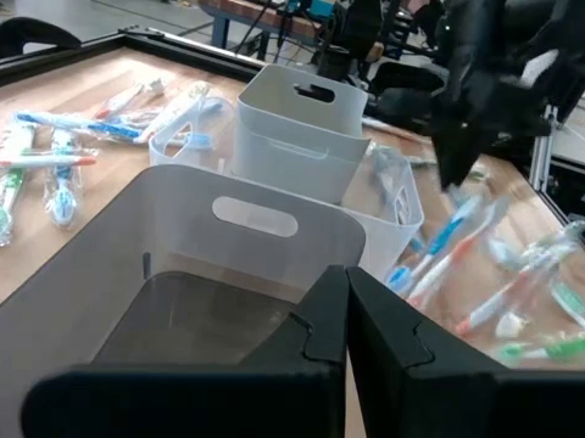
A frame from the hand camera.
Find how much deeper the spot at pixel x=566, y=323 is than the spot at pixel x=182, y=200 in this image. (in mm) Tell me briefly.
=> By about 82 mm.
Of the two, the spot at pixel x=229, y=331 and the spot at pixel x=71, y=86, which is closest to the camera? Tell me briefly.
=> The spot at pixel x=229, y=331 sits closer.
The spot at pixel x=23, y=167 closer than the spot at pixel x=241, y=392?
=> No.
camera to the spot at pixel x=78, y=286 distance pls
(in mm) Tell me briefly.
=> 212 mm from the camera.
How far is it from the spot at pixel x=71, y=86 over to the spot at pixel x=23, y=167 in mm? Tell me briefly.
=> ~249 mm
